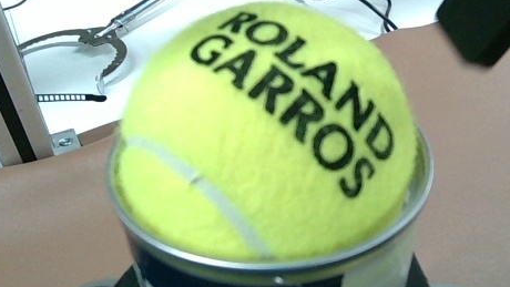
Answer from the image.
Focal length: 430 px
1. Tell me how wide the yellow-green ball at (267, 99) is.
0.062 m
2. What is the depth value of the yellow-green ball at (267, 99)?
0.082 m
